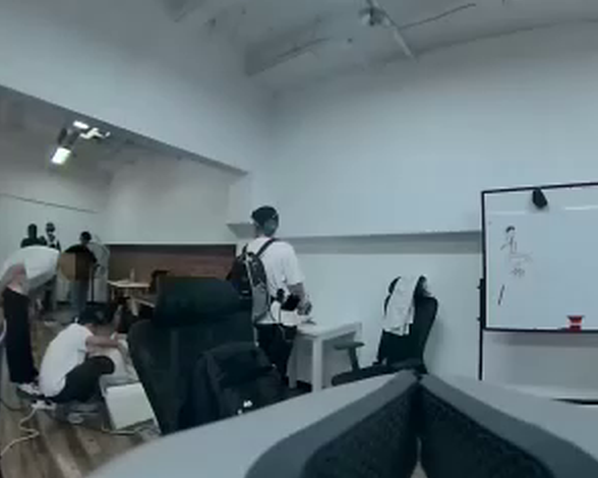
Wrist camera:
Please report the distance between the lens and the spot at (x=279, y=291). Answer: around 221 cm
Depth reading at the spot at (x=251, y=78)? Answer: around 323 cm
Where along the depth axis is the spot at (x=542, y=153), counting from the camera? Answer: around 156 cm
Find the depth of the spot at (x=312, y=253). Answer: around 300 cm
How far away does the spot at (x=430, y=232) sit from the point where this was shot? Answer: around 210 cm
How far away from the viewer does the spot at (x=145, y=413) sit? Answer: around 146 cm
